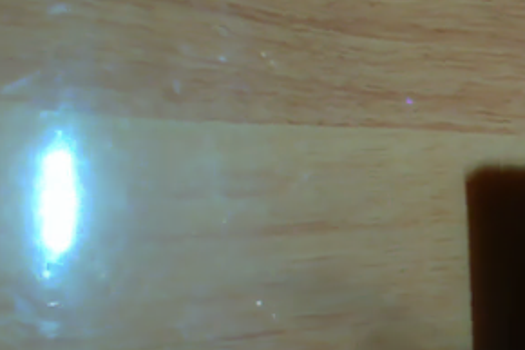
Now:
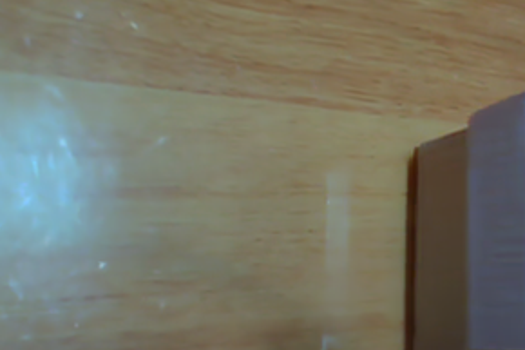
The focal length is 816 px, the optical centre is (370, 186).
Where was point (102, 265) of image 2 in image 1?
[258, 304]
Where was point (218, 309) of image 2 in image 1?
[369, 341]
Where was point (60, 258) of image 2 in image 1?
[219, 299]
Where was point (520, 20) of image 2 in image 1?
out of view
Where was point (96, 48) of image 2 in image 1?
[239, 89]
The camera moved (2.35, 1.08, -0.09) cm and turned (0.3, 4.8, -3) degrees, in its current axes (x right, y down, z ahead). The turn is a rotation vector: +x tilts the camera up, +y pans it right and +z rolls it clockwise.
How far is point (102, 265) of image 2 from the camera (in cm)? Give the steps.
Same point in image 1: (258, 304)
Lens distortion: small
With the camera's turn undone = (258, 304) rotated by (-0.3, -4.8, 3) degrees = (181, 302)
Parallax in x = 181 - 102 = 79 px
Pixels from centre = 181 - 370 = -189 px
Depth = (focal length * move right - pixels from centre * move ahead) / parallax = (816 * 2.35 - (-189) * (-0.09)) / 79 = (1917.6 - 17.01) / 79 = 1900.59 / 79 = 24.1 cm
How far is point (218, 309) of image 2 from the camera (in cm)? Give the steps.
Same point in image 1: (369, 341)
Lens distortion: small
With the camera's turn undone = (369, 341) rotated by (-0.3, -4.8, 3) degrees = (292, 344)
Parallax in x = 292 - 218 = 74 px
Pixels from centre = 292 - 370 = -78 px
Depth = (focal length * move right - pixels from centre * move ahead) / parallax = (816 * 2.35 - (-78) * (-0.09)) / 74 = (1917.6 - 7.02) / 74 = 1910.58 / 74 = 25.8 cm
